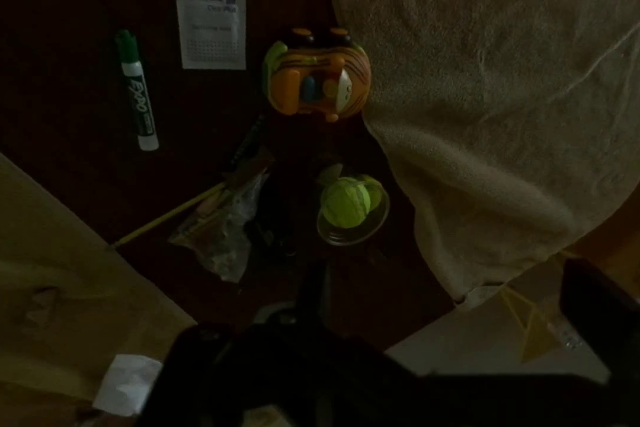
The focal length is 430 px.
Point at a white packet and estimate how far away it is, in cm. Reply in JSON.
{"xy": [212, 18], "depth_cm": 42.7}
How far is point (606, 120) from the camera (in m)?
0.80
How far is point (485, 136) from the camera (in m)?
0.69
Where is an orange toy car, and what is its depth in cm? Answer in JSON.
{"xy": [317, 72], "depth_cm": 45.6}
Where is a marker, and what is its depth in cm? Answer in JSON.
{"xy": [125, 39], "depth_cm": 40.0}
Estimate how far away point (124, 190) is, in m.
0.50
